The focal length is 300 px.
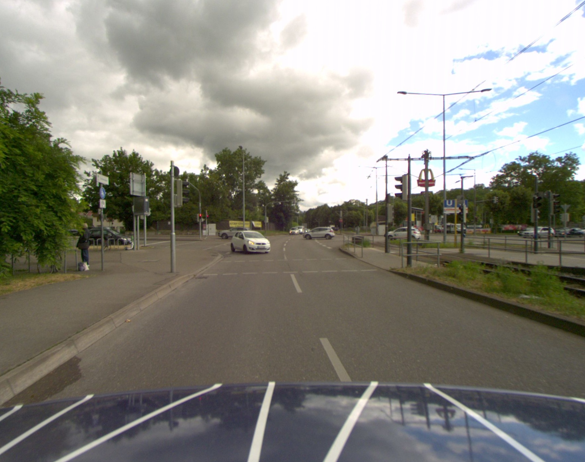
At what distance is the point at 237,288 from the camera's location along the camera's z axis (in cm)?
857

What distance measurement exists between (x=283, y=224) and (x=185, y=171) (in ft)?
80.6

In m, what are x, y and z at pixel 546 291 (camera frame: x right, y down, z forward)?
(4.97, 1.20, 6.35)

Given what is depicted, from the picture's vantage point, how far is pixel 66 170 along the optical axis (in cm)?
815

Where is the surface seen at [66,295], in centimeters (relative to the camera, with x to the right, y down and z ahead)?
(-528, 149, 669)

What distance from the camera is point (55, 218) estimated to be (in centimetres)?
842

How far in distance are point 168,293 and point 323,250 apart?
50.9 feet

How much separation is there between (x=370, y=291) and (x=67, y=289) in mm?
7866

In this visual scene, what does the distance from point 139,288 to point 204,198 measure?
47.2 m

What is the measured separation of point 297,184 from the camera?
65.7 m

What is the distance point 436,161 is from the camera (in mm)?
26137

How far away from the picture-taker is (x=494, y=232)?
6265cm

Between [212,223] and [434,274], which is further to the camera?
[212,223]

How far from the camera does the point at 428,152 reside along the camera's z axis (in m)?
26.2

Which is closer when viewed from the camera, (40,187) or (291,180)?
(40,187)

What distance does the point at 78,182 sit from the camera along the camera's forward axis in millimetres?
9175

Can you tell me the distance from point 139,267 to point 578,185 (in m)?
78.6

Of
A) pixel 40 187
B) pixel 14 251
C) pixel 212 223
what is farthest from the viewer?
pixel 212 223

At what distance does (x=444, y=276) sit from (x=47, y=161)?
39.4ft

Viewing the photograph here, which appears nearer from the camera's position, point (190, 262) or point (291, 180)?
point (190, 262)

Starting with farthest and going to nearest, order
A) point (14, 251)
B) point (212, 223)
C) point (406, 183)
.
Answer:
1. point (212, 223)
2. point (406, 183)
3. point (14, 251)

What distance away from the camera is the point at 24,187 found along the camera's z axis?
746 cm

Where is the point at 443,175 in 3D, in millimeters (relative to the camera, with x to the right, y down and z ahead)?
(12345, -4582, 26016)
